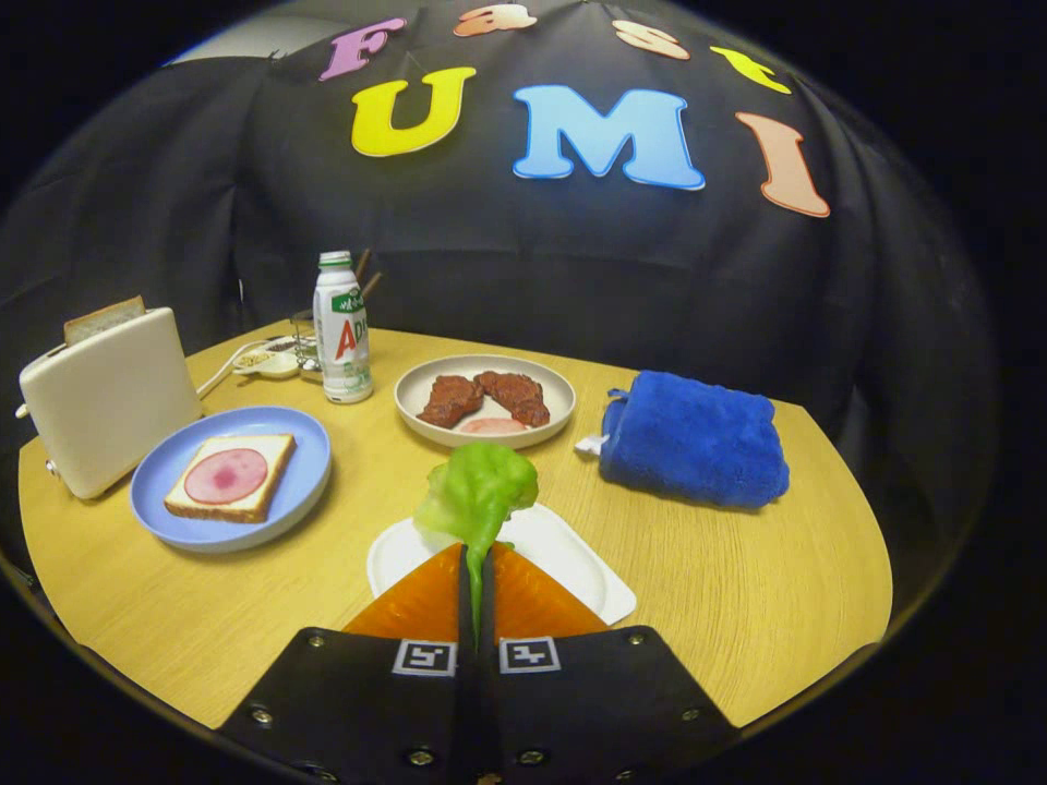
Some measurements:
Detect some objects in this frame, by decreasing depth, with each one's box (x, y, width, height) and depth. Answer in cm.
1. white plate: [395, 354, 181, 94]; 43.7 cm
2. brown fried meat: [473, 371, 77, 56]; 41.5 cm
3. brown fried meat: [418, 375, 66, 53]; 40.4 cm
4. white bottle: [312, 251, 61, 152]; 36.6 cm
5. blue towel: [600, 371, 190, 137]; 25.7 cm
6. pink ham slice: [184, 448, 84, 57]; 24.6 cm
7. bread slice: [164, 434, 133, 89]; 24.4 cm

